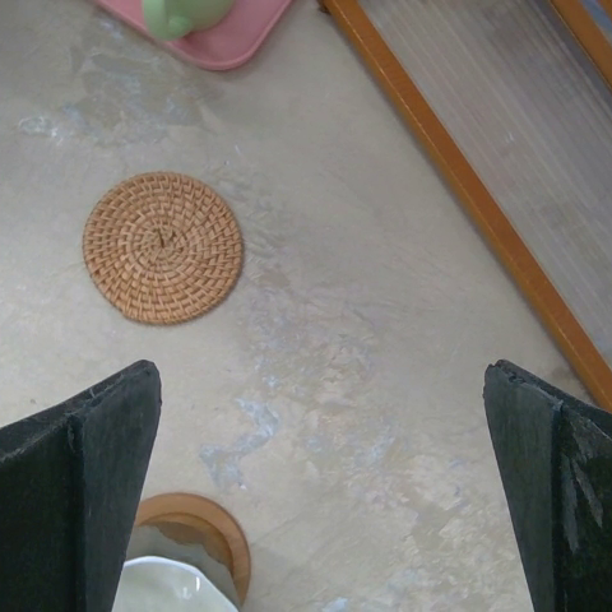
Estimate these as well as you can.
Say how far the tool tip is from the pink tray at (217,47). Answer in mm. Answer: Around 314 millimetres, I'd say.
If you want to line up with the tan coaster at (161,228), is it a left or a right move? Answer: Going by the photo, left.
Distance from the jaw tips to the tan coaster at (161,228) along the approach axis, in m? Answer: About 0.182 metres, forward only.
